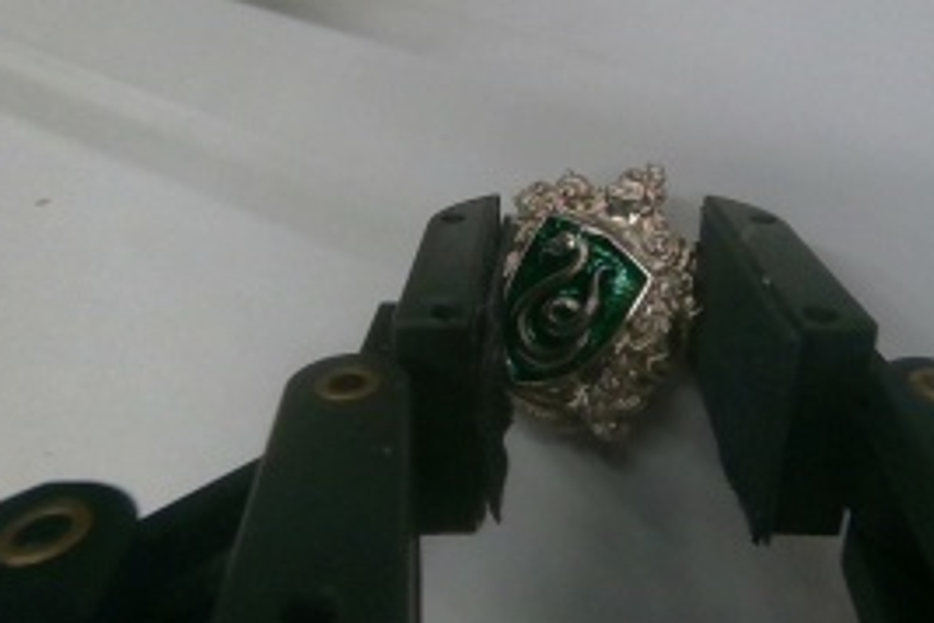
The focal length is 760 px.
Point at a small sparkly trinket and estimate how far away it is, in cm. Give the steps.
Position in the image: (599, 264)
Edges: (599, 190), (599, 435)
Apparent size = 435 - 190 = 245 px
Real size ≈ 3.4 cm
Depth = focal length × real size / apparent size = 760 × 3.4 / 245 = 10.5 cm
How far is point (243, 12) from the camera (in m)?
0.15
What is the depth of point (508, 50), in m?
0.14
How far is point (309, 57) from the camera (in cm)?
14.7
